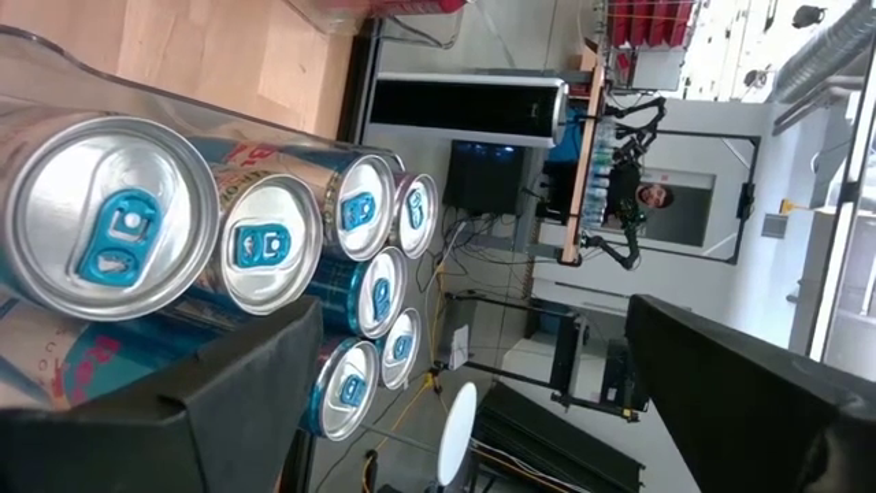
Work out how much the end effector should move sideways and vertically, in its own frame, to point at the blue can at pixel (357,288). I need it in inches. left by 2.0 inches, then down by 1.8 inches
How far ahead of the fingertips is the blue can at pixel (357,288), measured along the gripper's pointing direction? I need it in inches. 4.3 inches
